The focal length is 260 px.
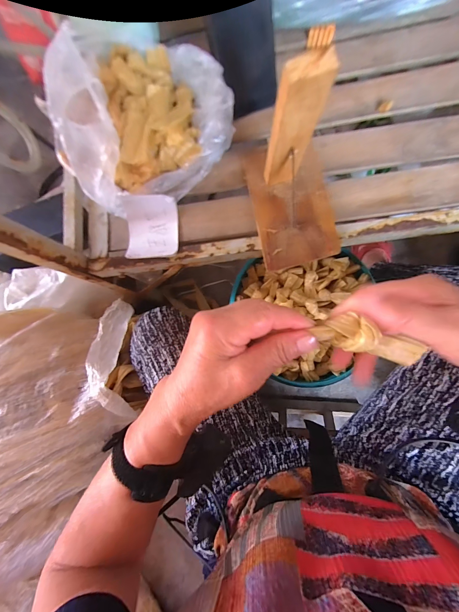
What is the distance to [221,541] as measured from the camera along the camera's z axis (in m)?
0.323

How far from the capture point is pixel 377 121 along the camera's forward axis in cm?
50.3

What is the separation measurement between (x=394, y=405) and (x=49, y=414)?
491mm

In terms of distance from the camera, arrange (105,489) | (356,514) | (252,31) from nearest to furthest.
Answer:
1. (105,489)
2. (356,514)
3. (252,31)

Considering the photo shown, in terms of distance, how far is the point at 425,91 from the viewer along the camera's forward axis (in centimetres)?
37.4

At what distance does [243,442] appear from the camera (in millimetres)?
374

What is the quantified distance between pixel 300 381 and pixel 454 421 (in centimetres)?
26.2

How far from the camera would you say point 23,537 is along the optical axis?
1.128 feet

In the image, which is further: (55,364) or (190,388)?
(55,364)

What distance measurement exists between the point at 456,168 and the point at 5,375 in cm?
71.5

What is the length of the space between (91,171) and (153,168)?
8.2cm

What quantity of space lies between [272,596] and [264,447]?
0.201 m

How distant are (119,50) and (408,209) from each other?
0.488 m

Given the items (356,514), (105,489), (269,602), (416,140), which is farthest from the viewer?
(416,140)

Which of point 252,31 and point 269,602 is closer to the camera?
point 269,602

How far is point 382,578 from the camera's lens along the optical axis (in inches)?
7.37

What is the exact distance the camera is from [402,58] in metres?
0.392

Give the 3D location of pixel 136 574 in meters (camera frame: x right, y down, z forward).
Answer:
(-0.083, 0.241, 0.236)

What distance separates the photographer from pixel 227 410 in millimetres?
381

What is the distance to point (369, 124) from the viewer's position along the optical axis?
0.513 metres

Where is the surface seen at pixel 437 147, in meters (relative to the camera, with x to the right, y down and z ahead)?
(0.287, -0.219, 0.363)

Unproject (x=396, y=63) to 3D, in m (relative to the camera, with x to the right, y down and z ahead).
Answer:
(0.250, -0.363, 0.393)

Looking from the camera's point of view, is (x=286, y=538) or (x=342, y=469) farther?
(x=342, y=469)
